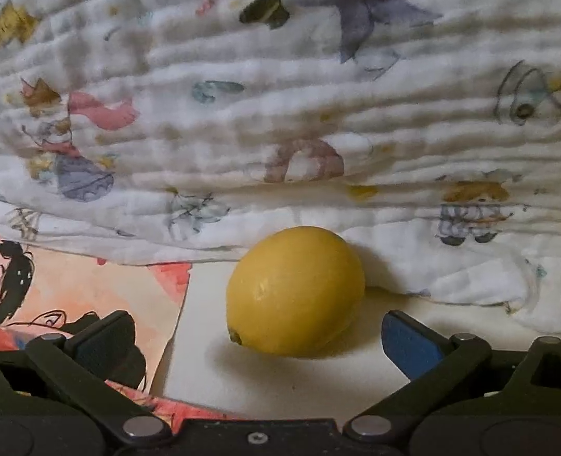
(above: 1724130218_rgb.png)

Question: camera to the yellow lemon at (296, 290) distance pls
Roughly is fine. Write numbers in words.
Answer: Fifteen centimetres.

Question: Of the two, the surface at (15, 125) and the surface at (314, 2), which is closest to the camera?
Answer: The surface at (314, 2).

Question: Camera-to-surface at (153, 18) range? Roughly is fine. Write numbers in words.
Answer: Fourteen centimetres.

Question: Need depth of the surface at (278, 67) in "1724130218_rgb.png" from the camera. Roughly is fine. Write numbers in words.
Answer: Fourteen centimetres.

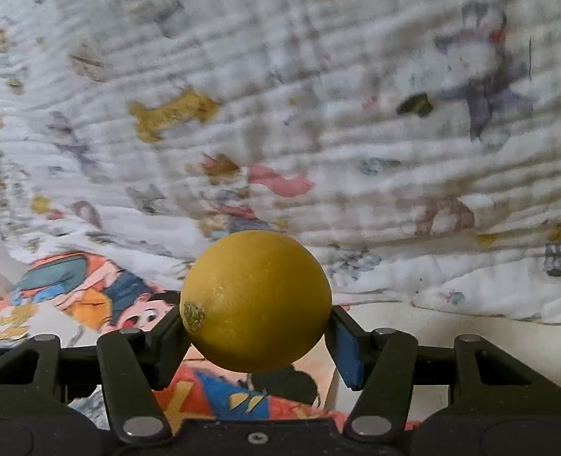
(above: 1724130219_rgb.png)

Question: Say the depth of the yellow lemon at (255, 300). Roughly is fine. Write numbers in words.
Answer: Twelve centimetres.

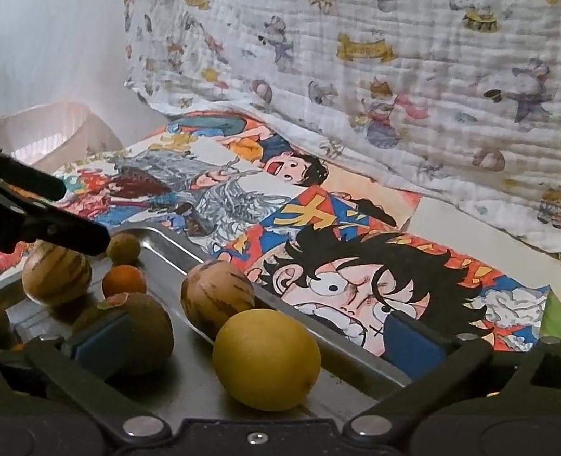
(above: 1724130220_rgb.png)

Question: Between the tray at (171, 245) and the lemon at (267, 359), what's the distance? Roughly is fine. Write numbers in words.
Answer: Seventeen centimetres.

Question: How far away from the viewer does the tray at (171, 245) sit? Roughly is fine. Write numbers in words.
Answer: Thirty-three centimetres.

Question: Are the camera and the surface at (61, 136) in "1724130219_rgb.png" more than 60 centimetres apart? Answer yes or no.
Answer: No.

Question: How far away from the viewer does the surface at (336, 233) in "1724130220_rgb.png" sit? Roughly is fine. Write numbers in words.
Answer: Thirty-six centimetres.

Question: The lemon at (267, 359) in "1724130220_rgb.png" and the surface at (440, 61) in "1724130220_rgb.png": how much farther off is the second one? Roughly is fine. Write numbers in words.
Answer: Sixteen centimetres.

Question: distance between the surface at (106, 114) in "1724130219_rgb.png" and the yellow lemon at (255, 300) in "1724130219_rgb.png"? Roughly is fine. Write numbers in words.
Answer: Twenty-one centimetres.

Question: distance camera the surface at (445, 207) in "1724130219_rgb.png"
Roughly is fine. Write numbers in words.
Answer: Twenty-one centimetres.

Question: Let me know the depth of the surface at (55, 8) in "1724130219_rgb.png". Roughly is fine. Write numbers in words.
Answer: Twenty-two centimetres.

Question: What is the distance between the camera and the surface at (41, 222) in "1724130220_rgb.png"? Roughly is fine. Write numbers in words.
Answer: Sixteen centimetres.

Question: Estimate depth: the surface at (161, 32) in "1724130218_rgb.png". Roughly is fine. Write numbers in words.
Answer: Fourteen centimetres.

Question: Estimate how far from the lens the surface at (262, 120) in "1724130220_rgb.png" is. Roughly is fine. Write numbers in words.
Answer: Fifty-three centimetres.

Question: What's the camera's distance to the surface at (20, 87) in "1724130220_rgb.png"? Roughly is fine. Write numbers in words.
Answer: One hundred fifty-four centimetres.

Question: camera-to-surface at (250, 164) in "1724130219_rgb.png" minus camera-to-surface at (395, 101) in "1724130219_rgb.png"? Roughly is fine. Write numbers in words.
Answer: Five centimetres.

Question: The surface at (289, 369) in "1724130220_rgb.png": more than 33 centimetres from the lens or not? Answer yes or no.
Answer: No.

